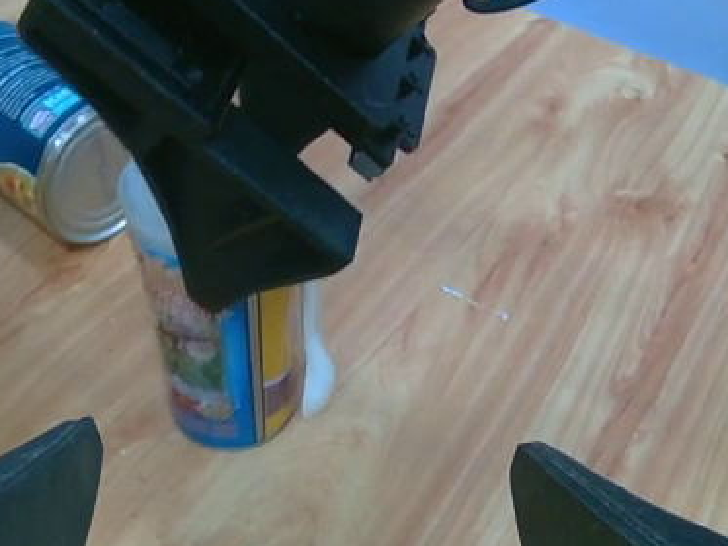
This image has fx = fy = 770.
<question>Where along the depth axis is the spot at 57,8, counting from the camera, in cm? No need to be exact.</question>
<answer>around 16 centimetres</answer>
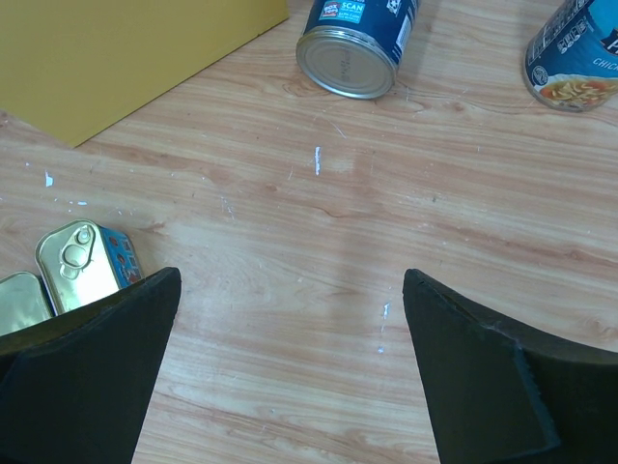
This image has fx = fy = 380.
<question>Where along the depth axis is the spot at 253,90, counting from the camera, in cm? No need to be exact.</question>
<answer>around 35 centimetres</answer>
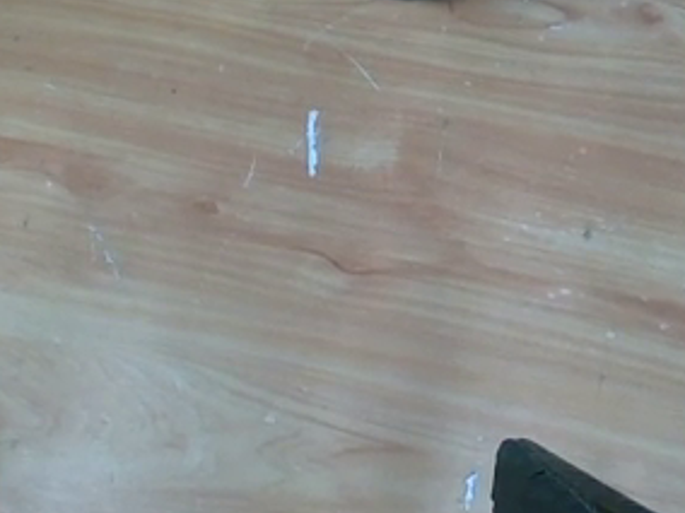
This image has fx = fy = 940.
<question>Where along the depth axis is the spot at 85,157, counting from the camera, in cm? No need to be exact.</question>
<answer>around 37 centimetres</answer>
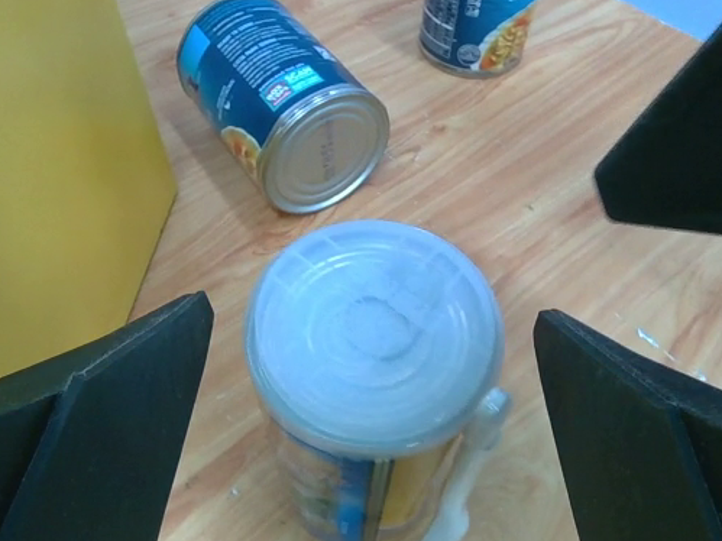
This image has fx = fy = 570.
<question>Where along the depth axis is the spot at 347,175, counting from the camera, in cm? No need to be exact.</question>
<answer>around 34 centimetres</answer>
